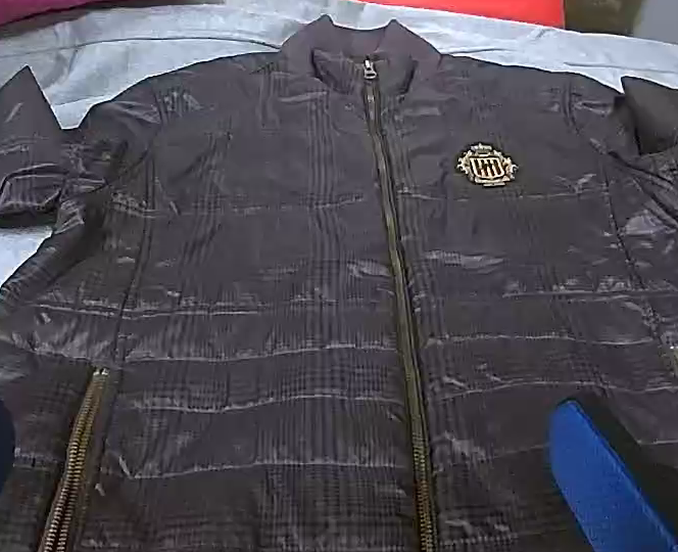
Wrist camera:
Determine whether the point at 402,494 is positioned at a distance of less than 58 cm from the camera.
Yes

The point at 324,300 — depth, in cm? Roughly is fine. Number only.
37

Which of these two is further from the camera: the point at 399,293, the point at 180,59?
point at 180,59

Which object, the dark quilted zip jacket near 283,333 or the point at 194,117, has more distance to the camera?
point at 194,117

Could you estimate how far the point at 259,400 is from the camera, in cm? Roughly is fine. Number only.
32

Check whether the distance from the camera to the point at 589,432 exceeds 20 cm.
No

